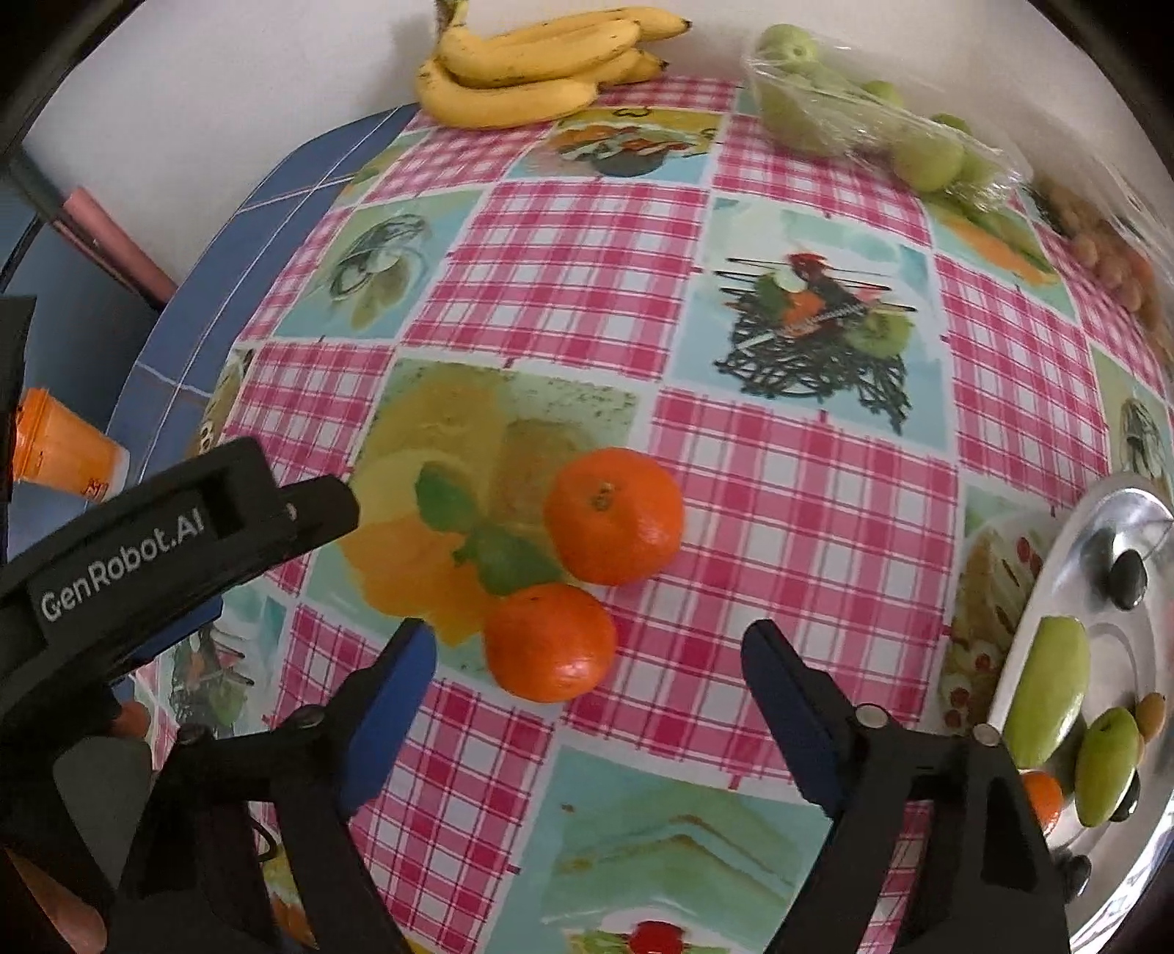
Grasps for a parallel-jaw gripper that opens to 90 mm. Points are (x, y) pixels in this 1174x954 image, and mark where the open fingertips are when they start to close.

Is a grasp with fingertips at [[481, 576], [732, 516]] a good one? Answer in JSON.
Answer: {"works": true}

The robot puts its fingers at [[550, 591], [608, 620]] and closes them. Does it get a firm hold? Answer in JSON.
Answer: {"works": false, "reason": "too_narrow"}

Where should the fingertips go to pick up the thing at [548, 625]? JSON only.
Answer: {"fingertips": [[536, 462], [638, 714]]}

